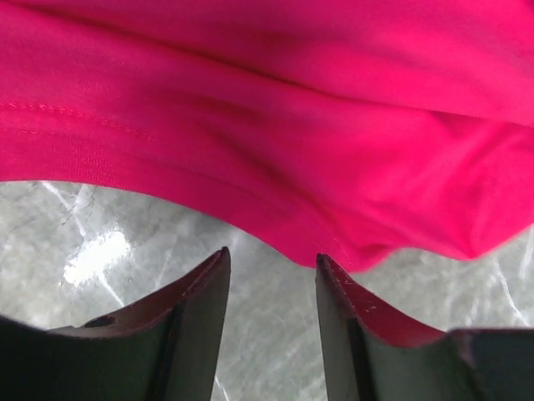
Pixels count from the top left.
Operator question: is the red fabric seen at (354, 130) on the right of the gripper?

yes

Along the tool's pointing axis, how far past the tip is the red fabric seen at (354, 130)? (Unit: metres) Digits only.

0.054

